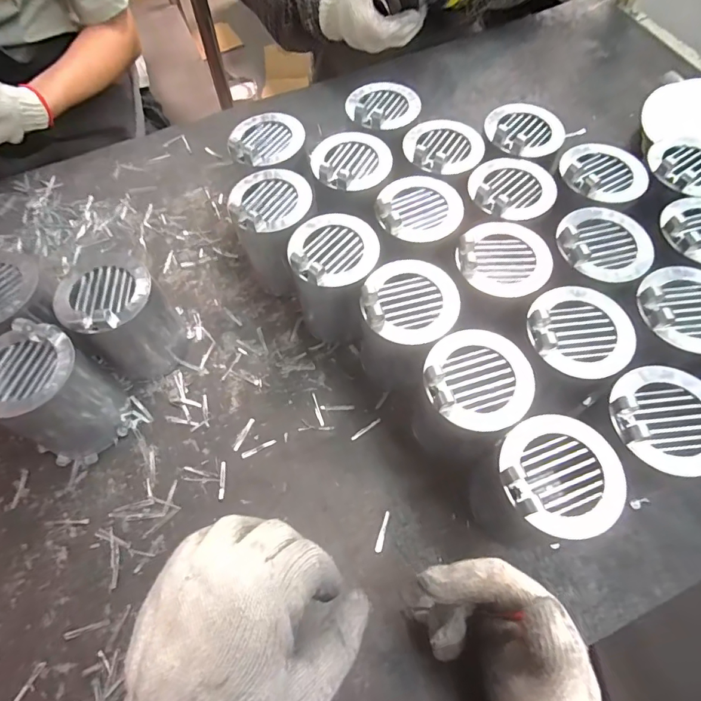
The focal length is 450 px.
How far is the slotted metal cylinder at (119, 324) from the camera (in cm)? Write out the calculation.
Edges: (73, 267), (179, 363)
Real span ≈ 14.7 cm
Span in pixels = √((179 − 73)² + (363 − 267)²) = 143 px
Depth = focal length × real span ÷ span in pixels = 450 × 14.7 ÷ 143 = 46.3 cm
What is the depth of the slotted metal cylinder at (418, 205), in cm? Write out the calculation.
Edges: (374, 209), (464, 209)
Real span ≈ 9.1 cm
Span in pixels = 464 − 374 = 90 px
Depth = focal length × real span ÷ span in pixels = 450 × 9.1 ÷ 90 = 45.5 cm
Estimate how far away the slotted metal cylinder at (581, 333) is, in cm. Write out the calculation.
Edges: (526, 331), (635, 331)
Real span ≈ 9.3 cm
Span in pixels = 635 − 526 = 109 px
Depth = focal length × real span ÷ span in pixels = 450 × 9.3 ÷ 109 = 38.4 cm
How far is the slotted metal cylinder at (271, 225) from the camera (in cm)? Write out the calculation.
Edges: (271, 168), (271, 294)
Real span ≈ 14.4 cm
Span in pixels = 294 − 168 = 126 px
Depth = focal length × real span ÷ span in pixels = 450 × 14.4 ÷ 126 = 51.4 cm
